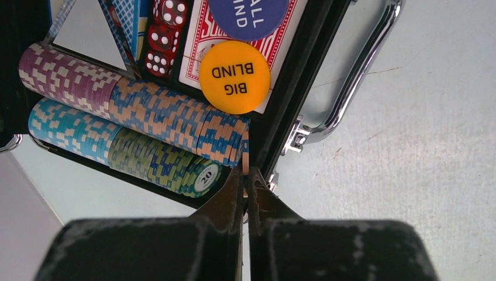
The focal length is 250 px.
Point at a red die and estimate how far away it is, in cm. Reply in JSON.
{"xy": [171, 16], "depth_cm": 15.9}
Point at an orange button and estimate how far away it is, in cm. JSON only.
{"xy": [234, 72], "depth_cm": 16.5}
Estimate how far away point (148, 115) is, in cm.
17.2
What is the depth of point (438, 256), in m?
0.242
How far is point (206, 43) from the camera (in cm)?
16.3
